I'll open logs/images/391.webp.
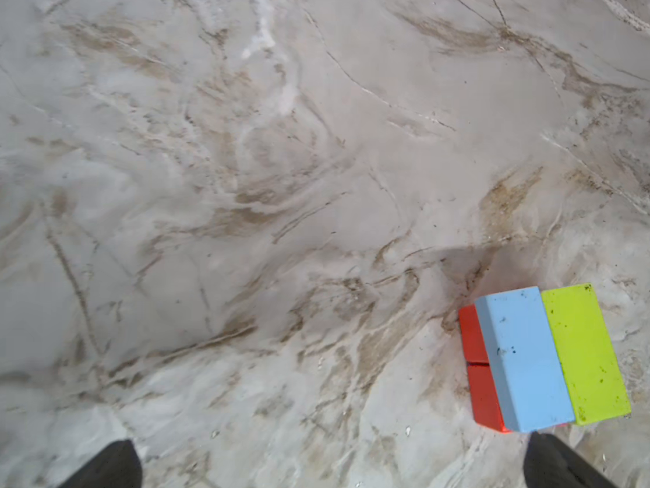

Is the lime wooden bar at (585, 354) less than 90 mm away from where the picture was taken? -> no
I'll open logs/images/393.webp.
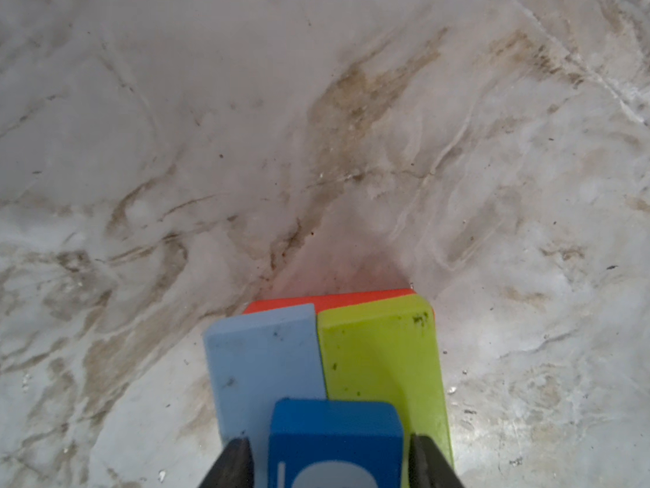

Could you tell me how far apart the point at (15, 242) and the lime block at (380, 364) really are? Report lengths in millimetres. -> 135
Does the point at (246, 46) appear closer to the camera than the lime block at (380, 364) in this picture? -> no
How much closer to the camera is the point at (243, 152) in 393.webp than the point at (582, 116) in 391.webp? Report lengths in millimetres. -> 138
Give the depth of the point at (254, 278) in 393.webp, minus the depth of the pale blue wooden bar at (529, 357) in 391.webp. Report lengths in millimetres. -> -44
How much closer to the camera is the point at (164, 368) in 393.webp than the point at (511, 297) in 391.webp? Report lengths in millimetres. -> 48
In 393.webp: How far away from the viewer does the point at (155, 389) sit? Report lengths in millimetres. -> 148
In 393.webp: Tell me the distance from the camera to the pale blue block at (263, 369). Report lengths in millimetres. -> 101
